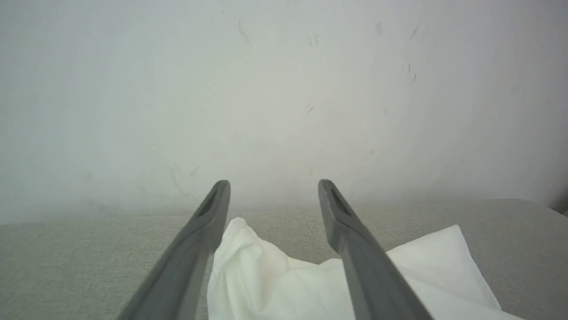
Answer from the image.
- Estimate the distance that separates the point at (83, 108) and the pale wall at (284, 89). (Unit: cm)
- approximately 29.5 cm
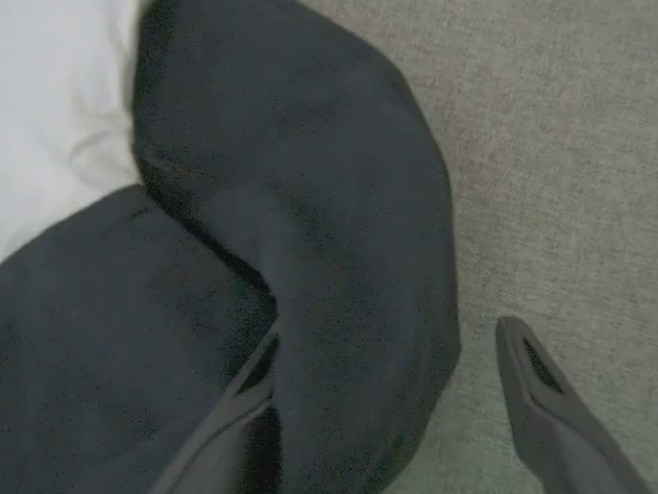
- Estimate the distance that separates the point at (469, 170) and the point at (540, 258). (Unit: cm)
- approximately 3.2 cm
